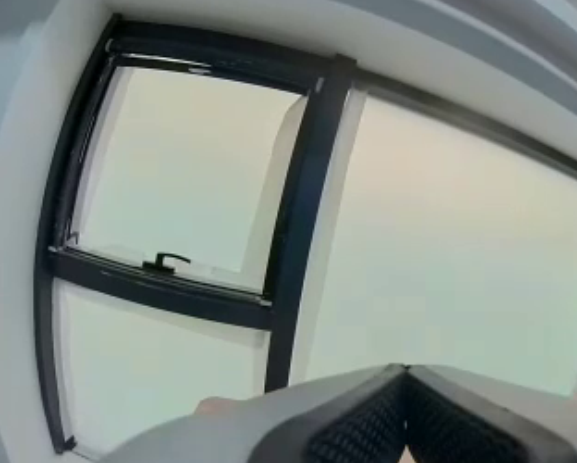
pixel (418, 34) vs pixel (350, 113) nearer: Pixel (418, 34)
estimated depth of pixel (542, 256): 896 millimeters
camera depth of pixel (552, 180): 889 millimeters
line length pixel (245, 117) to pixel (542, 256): 1376 millimeters
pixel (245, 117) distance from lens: 965 millimeters
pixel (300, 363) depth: 973 millimeters
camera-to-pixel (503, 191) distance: 911 millimeters
